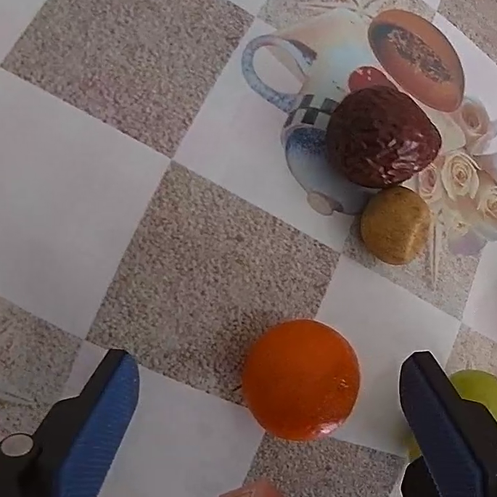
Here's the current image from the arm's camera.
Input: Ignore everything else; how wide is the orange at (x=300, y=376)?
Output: That'd be about 34 mm.
